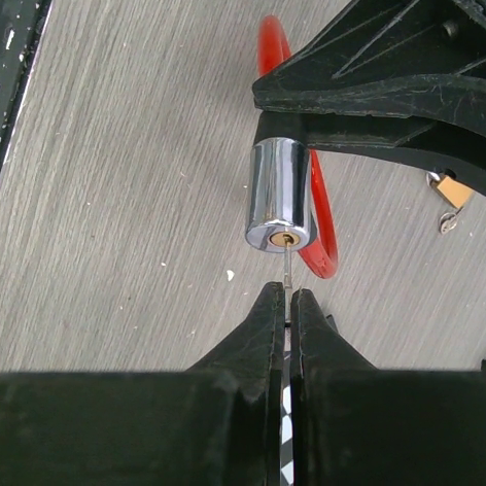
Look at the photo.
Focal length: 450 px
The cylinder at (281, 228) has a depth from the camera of 0.16 m.
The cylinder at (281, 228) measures 0.02 m across.
